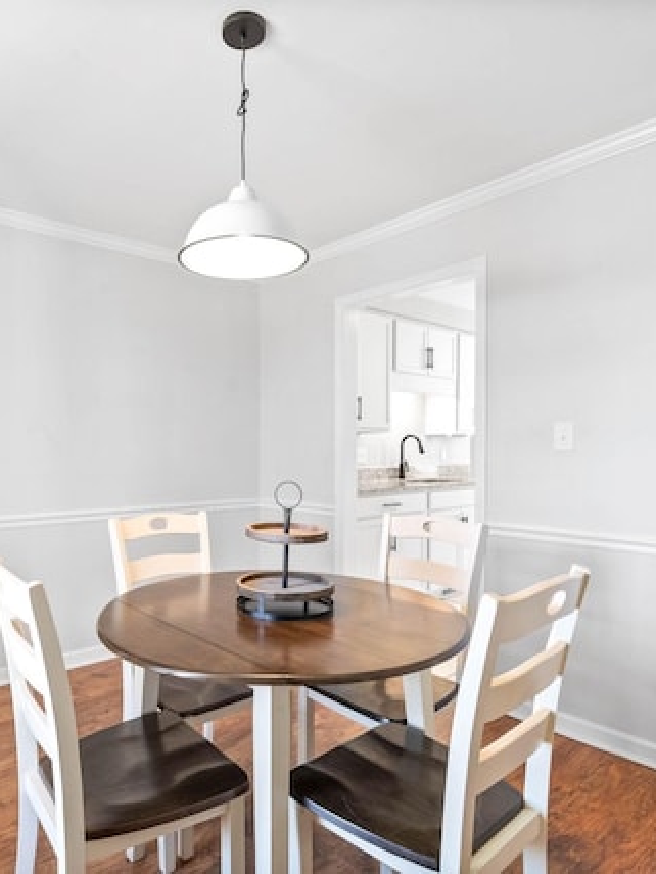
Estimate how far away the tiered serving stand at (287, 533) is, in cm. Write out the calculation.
Opposite edges: (287, 479), (287, 619)
Real span ≈ 36.9 cm
Span in the image = 619 - 479 = 140 px
Focal length ≈ 620 px
Depth = focal length * real span / span in the image = 620 * 36.9 / 140 = 163.4 cm
